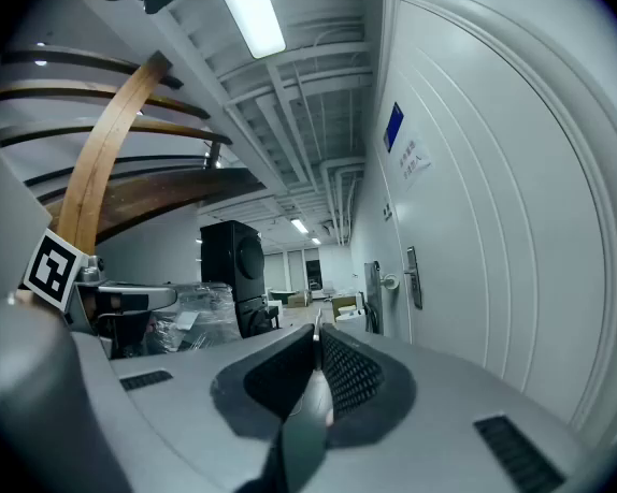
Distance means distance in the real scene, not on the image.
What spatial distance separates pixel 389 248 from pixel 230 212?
3.010 metres

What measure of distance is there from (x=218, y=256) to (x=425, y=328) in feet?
5.848

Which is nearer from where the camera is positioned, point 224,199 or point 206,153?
point 224,199

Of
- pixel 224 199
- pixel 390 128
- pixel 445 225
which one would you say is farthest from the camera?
pixel 224 199

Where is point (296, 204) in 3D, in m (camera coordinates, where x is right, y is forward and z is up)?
(-0.240, 3.034, 0.796)

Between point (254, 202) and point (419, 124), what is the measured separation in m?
2.800

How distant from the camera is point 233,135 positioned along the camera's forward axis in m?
1.236

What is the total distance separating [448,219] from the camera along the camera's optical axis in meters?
0.440

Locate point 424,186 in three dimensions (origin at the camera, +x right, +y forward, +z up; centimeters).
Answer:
(47.5, 55.5, 25.1)

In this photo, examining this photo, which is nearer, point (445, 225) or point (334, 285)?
point (445, 225)

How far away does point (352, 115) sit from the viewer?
46.21 inches

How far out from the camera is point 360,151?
1609 mm

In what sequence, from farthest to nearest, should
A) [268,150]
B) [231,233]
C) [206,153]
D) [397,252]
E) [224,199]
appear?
[206,153] > [224,199] > [268,150] > [231,233] > [397,252]

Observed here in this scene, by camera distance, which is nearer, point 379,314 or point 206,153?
point 379,314

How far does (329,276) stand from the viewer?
15.072 ft

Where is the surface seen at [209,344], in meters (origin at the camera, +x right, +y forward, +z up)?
(-0.564, 0.765, -0.546)

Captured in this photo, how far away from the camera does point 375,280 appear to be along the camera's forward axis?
1159 millimetres

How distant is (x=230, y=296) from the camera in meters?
1.108

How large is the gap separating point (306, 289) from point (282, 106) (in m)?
4.461

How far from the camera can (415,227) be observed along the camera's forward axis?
2.282 feet

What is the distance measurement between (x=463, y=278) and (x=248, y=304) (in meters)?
1.709

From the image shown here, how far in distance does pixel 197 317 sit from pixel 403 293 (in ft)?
4.213

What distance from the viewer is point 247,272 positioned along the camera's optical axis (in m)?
1.641
